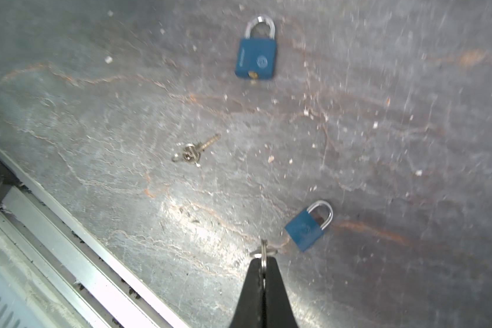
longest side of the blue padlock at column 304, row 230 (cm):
4.3
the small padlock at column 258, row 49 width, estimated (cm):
3.7
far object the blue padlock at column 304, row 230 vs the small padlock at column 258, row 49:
small padlock
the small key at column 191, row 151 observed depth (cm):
20.2
